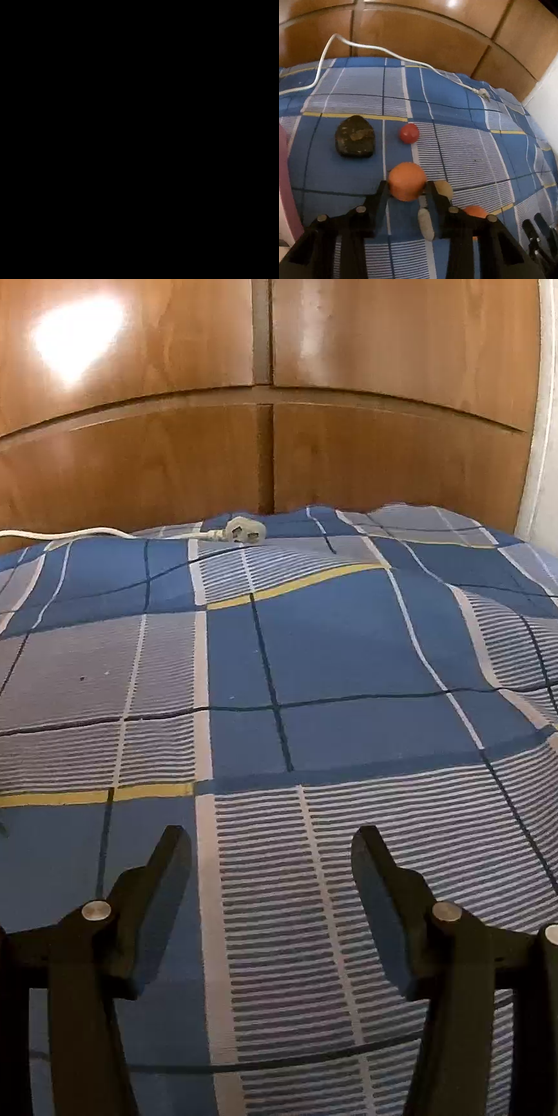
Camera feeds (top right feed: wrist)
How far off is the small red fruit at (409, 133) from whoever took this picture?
Around 16.4 cm

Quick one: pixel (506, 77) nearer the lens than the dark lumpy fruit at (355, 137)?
No

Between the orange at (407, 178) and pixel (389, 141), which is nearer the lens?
The orange at (407, 178)

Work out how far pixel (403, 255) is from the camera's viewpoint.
Around 9.4 cm

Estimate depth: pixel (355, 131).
Around 12.9 cm

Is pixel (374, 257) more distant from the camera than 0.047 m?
Yes

